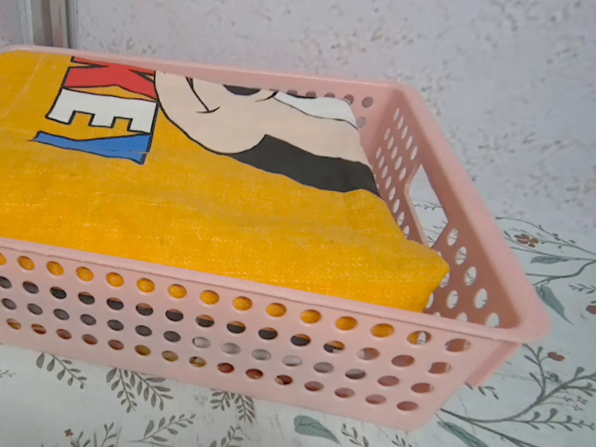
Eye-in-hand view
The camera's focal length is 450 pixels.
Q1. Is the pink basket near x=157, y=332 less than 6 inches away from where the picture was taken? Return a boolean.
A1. False

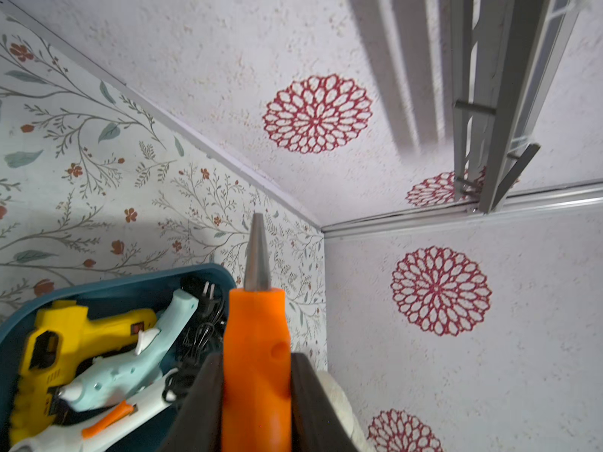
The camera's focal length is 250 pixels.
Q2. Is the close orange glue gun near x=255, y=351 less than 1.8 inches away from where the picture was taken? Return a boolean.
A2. False

